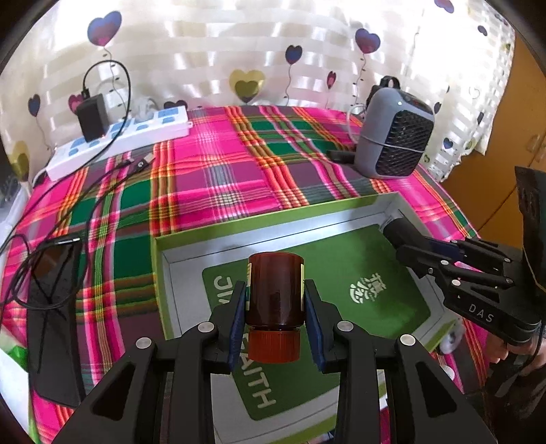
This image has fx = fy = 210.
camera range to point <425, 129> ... 202 mm
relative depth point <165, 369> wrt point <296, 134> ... -251 mm
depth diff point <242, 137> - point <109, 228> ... 123 mm
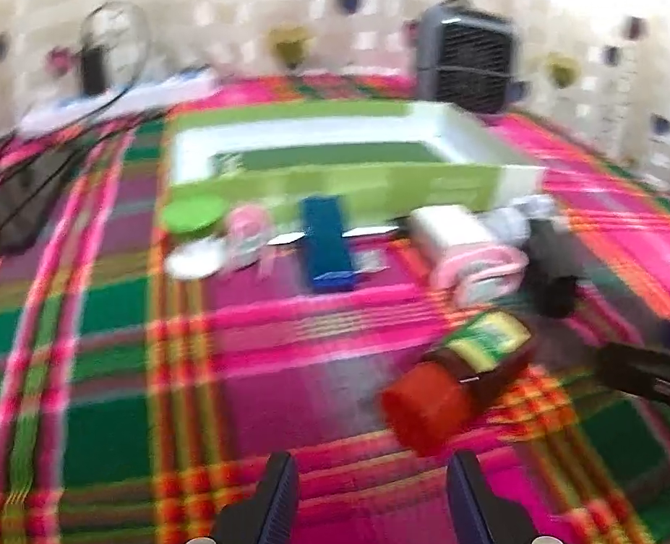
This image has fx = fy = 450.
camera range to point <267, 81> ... 595 mm
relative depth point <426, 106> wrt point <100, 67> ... -66 mm
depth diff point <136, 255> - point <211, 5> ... -298 mm
